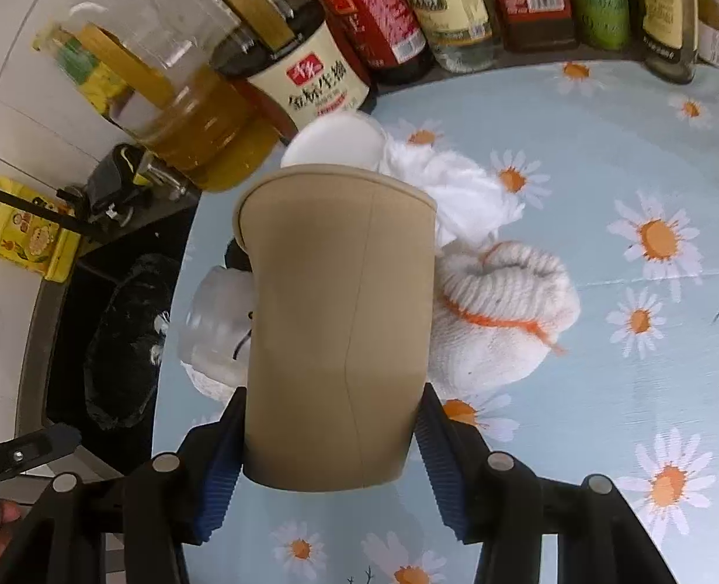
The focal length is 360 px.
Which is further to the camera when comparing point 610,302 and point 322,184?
point 610,302

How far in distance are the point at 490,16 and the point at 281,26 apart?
158mm

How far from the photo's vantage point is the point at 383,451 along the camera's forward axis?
9.5 cm

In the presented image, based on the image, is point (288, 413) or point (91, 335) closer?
point (288, 413)

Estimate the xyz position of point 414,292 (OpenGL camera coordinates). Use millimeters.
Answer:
(16, 0, -102)

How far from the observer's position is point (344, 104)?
0.847 feet

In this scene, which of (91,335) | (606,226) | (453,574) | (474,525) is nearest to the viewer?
(474,525)

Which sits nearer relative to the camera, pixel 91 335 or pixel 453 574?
pixel 453 574

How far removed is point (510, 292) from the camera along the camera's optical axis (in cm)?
11.8

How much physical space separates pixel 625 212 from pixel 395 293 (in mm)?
175

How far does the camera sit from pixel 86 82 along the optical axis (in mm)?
245

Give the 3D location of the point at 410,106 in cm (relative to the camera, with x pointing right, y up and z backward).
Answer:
(4.4, 15.3, -26.8)

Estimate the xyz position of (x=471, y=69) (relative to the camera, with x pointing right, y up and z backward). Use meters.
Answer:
(0.097, 0.186, -0.249)

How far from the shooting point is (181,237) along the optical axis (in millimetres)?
422

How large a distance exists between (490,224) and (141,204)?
0.477 meters

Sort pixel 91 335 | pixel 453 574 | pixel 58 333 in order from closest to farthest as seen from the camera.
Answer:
pixel 453 574
pixel 58 333
pixel 91 335

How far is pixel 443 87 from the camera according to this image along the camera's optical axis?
0.260m

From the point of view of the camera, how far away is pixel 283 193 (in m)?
0.093

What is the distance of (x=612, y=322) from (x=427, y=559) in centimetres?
16.2

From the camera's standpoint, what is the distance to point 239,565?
0.638 ft

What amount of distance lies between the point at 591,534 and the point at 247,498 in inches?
8.96

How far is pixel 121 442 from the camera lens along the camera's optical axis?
1.197 ft

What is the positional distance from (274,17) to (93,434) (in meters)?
0.549
